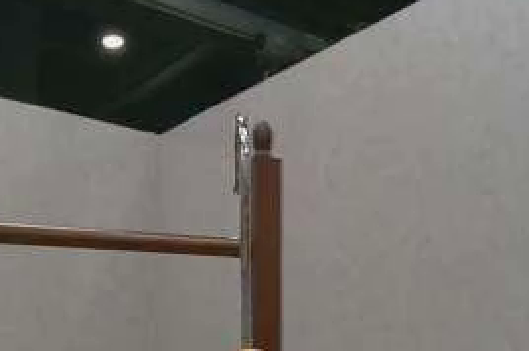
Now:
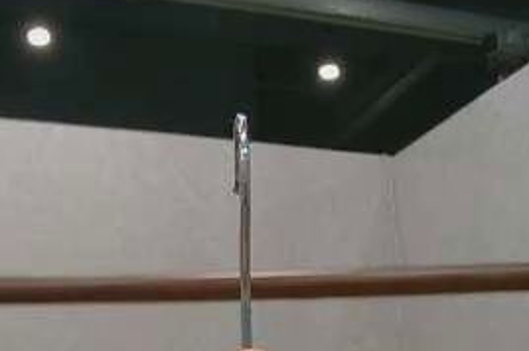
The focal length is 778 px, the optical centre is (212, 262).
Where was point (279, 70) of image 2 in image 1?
[64, 33]
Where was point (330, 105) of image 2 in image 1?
[110, 73]
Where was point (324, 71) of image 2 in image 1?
[108, 41]
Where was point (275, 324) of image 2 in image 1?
[37, 277]
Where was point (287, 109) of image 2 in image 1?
[67, 72]
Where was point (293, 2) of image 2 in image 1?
out of view
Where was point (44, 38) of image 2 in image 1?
out of view
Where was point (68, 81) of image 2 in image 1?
out of view
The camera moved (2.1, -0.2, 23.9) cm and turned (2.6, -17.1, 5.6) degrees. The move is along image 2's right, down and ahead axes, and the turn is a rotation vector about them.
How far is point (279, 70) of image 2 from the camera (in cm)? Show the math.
In image 1: (64, 33)
Lens distortion: small
With the camera's turn undone = (64, 33) rotated by (-2.6, 17.1, -5.6) degrees = (279, 78)
Parallax in y = 78 − 70 = 8 px, too small to triangulate
Estimated depth ≈ 616.7 cm
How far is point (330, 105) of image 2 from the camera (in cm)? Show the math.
In image 1: (110, 73)
Lens distortion: small
With the camera's turn undone = (110, 73) rotated by (-2.6, 17.1, -5.6) degrees = (327, 109)
Parallax in y = 109 − 105 = 4 px, too small to triangulate
Estimated depth ≈ 644.7 cm
